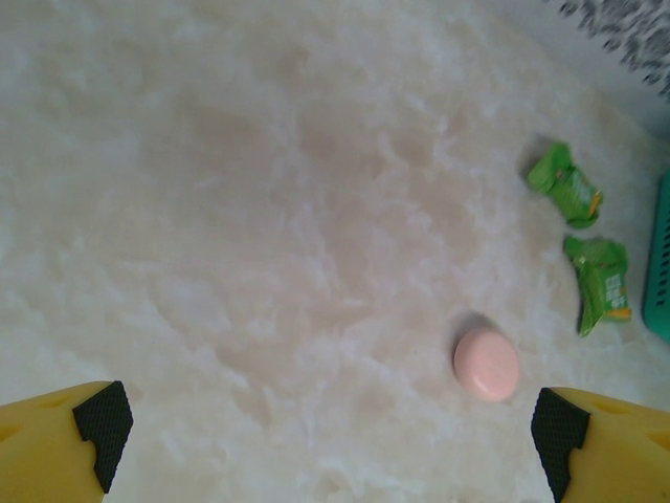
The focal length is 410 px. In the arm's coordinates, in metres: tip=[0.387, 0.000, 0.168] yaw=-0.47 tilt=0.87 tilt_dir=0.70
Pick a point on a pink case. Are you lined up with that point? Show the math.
Pink case: pixel (486, 364)
Where the gripper would land if lowered straight down: (214, 397)
Gap right in the image ≈ 0.178 m
Gap up in the image ≈ 0.022 m
Image right, in the arm's axes = (cos(yaw), sin(yaw)) = (cos(-0.47), sin(-0.47)) = (0.892, -0.453)
Image up, in the arm's axes = (-sin(yaw), cos(yaw)) = (0.453, 0.892)
Move = gap right × image right + gap up × image up = 0.178 × (0.892, -0.453) + 0.022 × (0.453, 0.892) = (0.169, -0.061) m
Target = tip + move = (0.387, 0.000) + (0.169, -0.061) = (0.556, -0.061) m
Length of the move = √(0.169² + (-0.061)²) = 0.180 m
Lined up (within 0.02 m)? 0.180 ≥ 0.02, so no
